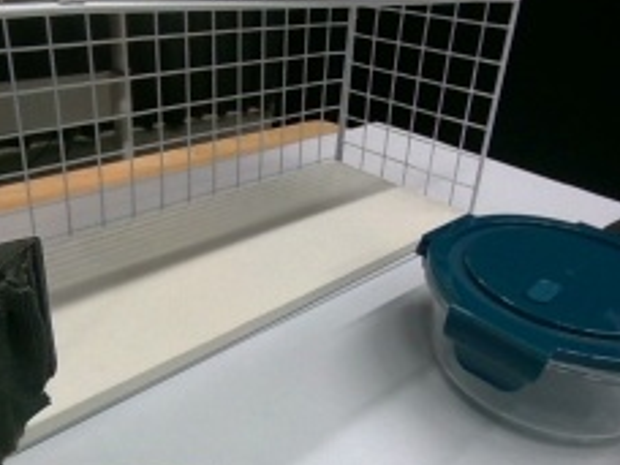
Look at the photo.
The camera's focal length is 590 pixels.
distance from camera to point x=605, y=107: 1026 millimetres
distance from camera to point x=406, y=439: 292 millimetres
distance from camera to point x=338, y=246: 436 millimetres
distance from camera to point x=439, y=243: 334 millimetres
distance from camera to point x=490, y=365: 279 millimetres
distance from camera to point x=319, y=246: 434 millimetres
